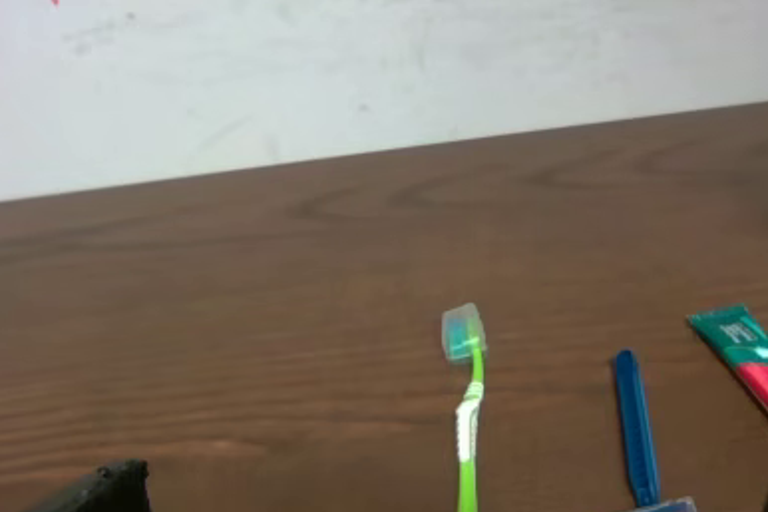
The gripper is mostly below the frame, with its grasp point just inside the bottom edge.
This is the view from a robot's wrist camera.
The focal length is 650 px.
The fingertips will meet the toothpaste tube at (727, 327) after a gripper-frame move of 15.3 cm to the right, 11.5 cm down and 22.9 cm forward.
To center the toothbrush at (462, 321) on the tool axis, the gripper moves 0.9 cm to the right and 12.4 cm down.
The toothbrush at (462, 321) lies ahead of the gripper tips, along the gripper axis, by 24.9 cm.
